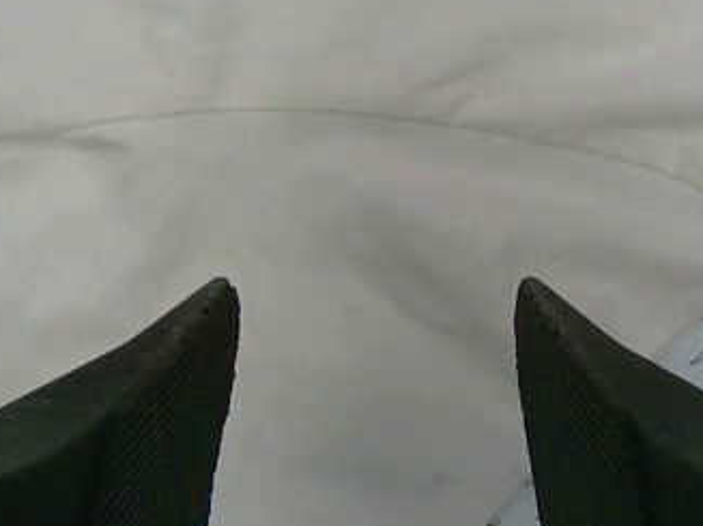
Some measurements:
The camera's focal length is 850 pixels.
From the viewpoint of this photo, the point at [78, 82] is 9 inches away.
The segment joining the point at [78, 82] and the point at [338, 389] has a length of 5 inches.
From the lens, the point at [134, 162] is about 10 inches away.
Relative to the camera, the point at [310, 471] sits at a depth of 10 inches.
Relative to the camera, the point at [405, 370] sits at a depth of 9 inches.
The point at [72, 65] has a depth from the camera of 9 inches.
